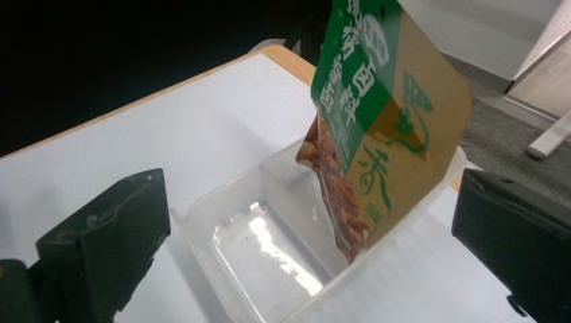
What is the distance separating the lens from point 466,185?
81mm

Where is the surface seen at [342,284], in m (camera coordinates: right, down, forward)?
(0.055, 0.118, 0.278)

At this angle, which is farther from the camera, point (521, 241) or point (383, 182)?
point (383, 182)

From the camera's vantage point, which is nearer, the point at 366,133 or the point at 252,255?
the point at 366,133

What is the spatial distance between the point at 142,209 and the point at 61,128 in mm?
1394

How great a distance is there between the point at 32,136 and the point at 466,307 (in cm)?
143.1

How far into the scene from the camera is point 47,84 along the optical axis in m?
1.030

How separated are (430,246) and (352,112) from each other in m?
0.185

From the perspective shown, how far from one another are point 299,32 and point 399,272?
55.65 inches

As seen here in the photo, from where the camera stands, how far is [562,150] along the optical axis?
117.3 centimetres

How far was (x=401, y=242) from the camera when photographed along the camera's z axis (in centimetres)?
30.2

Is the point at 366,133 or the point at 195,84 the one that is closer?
the point at 366,133

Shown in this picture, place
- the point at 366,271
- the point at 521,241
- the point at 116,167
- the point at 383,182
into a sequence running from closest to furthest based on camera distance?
the point at 521,241 < the point at 383,182 < the point at 366,271 < the point at 116,167

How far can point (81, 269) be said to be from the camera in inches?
2.16

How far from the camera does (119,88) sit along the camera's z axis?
120.8 cm

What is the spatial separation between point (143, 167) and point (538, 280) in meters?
0.397

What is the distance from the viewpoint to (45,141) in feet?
1.383

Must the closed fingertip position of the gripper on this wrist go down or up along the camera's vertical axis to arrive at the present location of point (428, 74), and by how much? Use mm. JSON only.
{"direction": "up", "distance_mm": 45}

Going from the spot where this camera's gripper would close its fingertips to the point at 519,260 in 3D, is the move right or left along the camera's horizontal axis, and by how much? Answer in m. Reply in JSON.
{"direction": "right", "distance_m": 0.045}

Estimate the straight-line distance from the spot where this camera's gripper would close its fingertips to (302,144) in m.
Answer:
0.217

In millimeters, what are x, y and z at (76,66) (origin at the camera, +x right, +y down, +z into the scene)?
(-755, -342, 1050)

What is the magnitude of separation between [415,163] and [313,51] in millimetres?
1531

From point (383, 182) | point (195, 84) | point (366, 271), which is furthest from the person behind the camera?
point (195, 84)

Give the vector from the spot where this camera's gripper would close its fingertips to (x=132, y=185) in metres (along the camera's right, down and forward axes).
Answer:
(-0.048, 0.000, -0.037)

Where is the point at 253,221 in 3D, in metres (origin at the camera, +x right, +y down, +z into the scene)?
(-0.034, 0.066, 0.323)

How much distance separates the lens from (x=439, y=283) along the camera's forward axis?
276 mm

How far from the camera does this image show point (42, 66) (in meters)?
0.984
